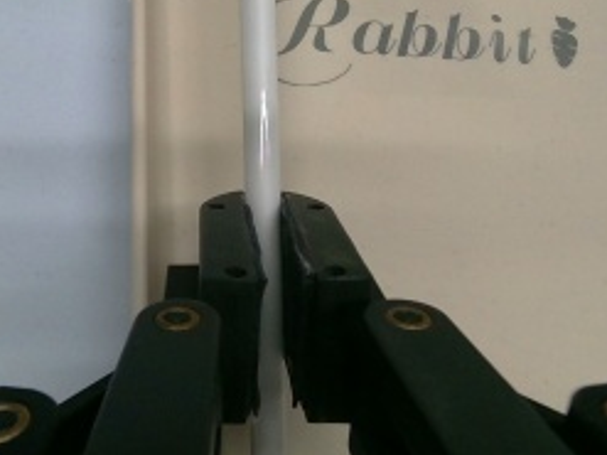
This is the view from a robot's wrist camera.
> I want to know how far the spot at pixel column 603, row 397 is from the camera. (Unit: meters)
Around 0.065 m.
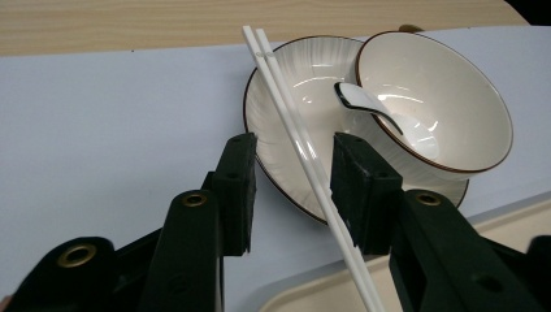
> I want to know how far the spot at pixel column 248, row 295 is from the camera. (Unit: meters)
Around 0.172 m.
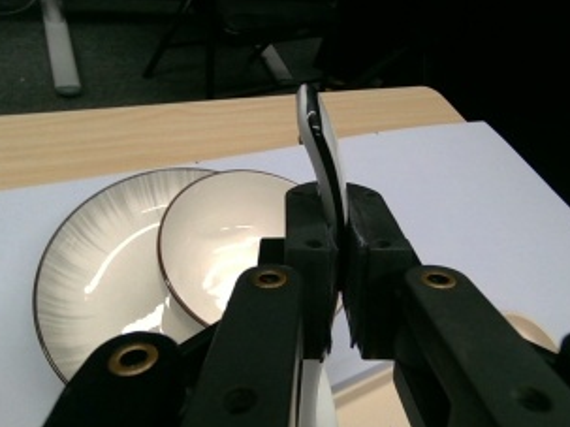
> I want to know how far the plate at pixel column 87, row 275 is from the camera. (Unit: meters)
Around 0.264 m.
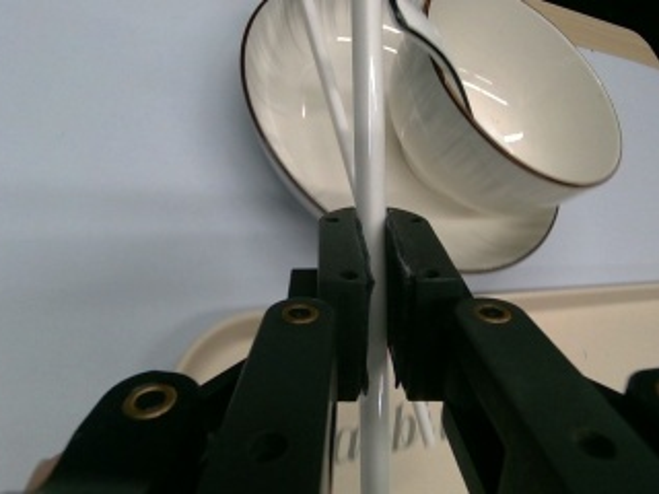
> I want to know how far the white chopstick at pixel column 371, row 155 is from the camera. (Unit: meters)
Around 0.105 m.
